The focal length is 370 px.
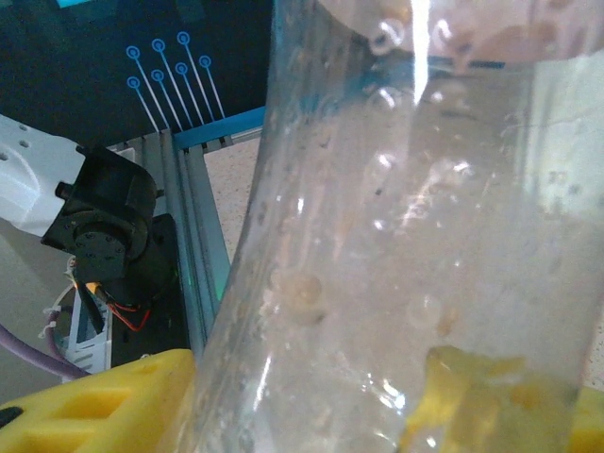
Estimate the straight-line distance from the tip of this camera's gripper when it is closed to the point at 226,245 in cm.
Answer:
33.5

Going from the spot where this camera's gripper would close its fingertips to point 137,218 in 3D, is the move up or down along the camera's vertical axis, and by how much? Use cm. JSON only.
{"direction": "up", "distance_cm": 4.4}

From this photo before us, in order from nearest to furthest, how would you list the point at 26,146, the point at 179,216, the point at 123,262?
the point at 26,146
the point at 123,262
the point at 179,216

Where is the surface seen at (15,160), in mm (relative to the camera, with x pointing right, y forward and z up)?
(-196, 248, 47)

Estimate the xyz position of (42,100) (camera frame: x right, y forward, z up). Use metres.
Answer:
(-0.373, 0.524, 0.186)

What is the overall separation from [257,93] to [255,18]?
115 millimetres

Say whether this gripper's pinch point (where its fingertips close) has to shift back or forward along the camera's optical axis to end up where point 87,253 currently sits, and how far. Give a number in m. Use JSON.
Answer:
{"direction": "forward", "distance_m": 0.193}

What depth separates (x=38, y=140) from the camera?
0.878ft

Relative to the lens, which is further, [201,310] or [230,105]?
[230,105]

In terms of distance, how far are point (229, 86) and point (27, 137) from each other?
1.236ft

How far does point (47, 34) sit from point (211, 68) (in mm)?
211

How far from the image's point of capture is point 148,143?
1.920 feet

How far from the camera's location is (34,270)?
451mm

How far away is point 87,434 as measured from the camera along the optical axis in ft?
0.184

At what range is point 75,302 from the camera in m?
0.396

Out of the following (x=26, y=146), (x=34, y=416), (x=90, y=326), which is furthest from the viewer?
(x=90, y=326)

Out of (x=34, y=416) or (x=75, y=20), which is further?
(x=75, y=20)

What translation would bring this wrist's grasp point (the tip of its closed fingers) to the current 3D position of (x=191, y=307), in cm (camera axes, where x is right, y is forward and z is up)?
(-11.5, 28.1, -4.3)

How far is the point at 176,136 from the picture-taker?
0.612 m

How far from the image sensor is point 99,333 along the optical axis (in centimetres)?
36.6

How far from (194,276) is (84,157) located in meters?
0.168

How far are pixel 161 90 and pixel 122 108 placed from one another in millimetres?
67

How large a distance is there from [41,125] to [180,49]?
0.780ft

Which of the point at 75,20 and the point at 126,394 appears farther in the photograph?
the point at 75,20

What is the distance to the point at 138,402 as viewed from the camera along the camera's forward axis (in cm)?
6.5

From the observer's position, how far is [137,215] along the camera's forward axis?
295 mm

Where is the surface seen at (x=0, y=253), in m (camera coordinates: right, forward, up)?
(-0.395, 0.477, -0.030)
